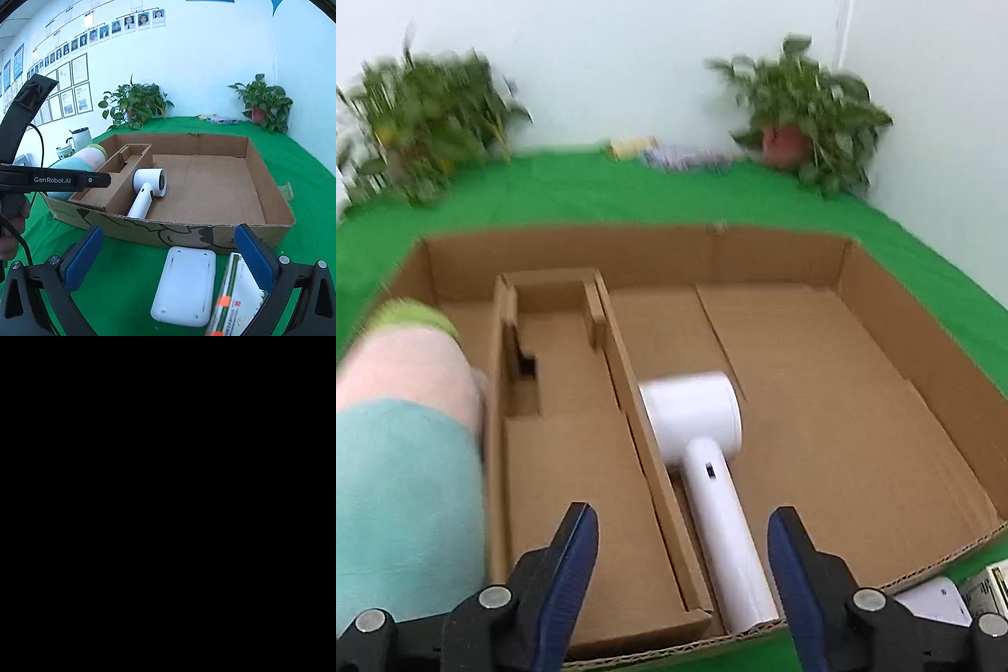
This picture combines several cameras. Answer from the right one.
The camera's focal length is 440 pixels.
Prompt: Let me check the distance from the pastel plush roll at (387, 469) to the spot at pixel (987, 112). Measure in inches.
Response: 38.0 inches

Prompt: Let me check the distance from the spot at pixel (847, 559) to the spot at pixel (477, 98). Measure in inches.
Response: 40.1 inches

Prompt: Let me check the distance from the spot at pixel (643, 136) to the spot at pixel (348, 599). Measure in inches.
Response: 46.8 inches

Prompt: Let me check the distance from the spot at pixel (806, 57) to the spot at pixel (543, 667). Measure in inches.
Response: 52.9 inches

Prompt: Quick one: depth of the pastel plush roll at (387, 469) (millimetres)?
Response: 125 millimetres

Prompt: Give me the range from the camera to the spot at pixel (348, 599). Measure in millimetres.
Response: 92 millimetres

